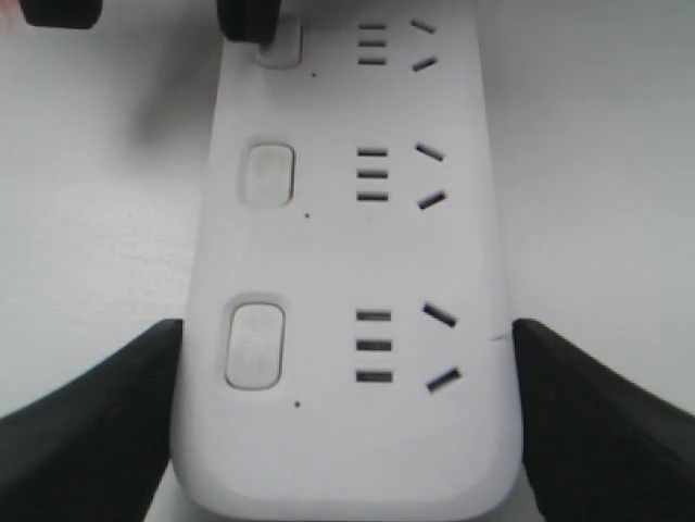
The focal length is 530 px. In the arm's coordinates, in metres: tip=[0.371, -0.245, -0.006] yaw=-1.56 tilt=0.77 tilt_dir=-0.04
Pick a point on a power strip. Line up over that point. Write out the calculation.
Power strip: pixel (327, 262)
Spot straight below the gripper: (353, 379)
Error right in the picture ~ -0.007 m
Error up in the picture ~ 0.023 m
Picture right, in the arm's axes = (cos(yaw), sin(yaw)) = (cos(-1.56), sin(-1.56)) = (0.011, -1.000)
Picture up, in the arm's axes = (-sin(yaw), cos(yaw)) = (1.000, 0.011)
Move = error right * picture right + error up * picture up = -0.007 * (0.011, -1.000) + 0.023 * (1.000, 0.011) = (0.023, 0.007) m
Target = tip + move = (0.371, -0.245) + (0.023, 0.007) = (0.394, -0.238) m
Distance to move = sqrt(0.023**2 + 0.007**2) = 0.024 m
Already lined up (within 0.02 m)? 0.024 >= 0.02, so no
